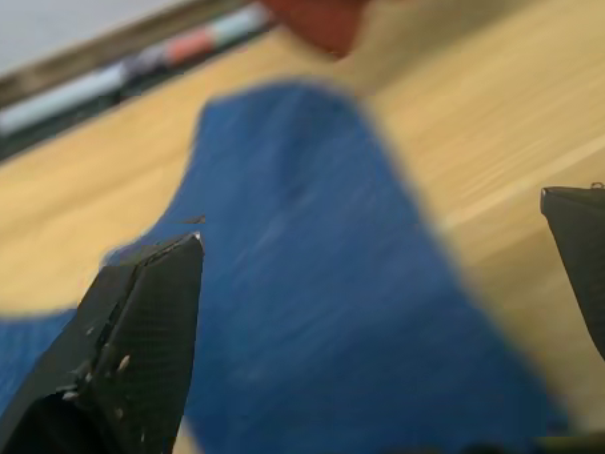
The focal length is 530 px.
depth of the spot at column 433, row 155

Around 17 centimeters

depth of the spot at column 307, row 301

Around 16 centimeters

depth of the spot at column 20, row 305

Around 18 centimeters

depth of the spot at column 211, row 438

Around 15 centimeters

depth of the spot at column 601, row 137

Around 16 centimeters

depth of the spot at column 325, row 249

Around 16 centimeters

